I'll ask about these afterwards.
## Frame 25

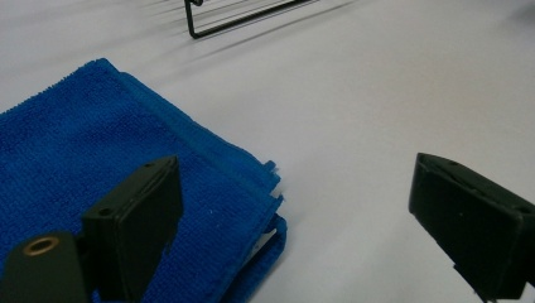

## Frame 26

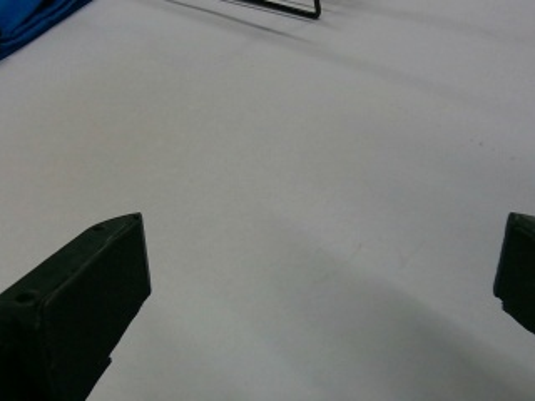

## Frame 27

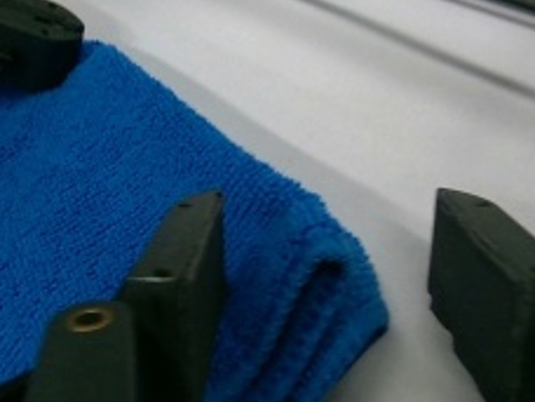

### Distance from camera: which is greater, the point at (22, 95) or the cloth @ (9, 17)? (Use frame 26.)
The cloth @ (9, 17)

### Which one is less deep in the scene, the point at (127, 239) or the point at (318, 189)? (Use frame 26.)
The point at (127, 239)

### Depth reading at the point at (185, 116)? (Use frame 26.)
23.5cm

